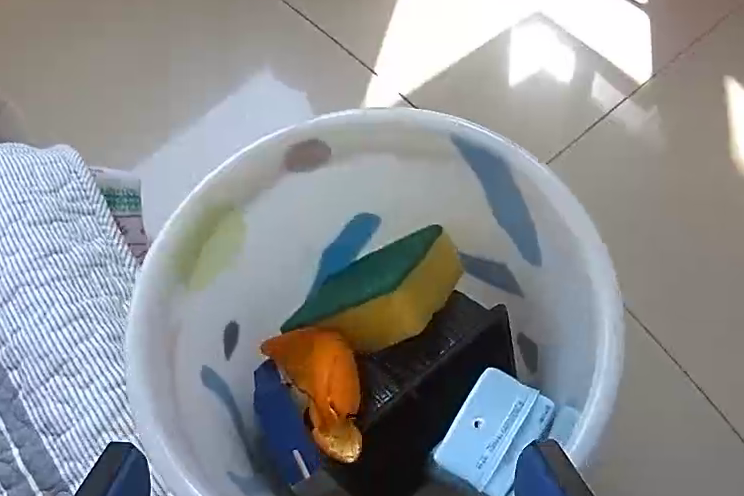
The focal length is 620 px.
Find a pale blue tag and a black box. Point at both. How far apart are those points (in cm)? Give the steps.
Pale blue tag: pixel (490, 428), depth: about 25.0 cm
Black box: pixel (429, 386), depth: about 28.0 cm
Difference across the image: about 2.6 cm
Depth difference = 28.0 - 25.0 = 3.0 cm
Total distance = sqrt(difference across the image^2 + depth difference^2) = sqrt(2.6^2 + 3.0^2) = 4.0 cm
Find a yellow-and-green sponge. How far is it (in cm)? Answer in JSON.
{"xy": [390, 287], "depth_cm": 27.7}
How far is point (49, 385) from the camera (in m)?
0.279
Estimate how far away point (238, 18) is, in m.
0.737
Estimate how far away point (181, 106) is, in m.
0.698
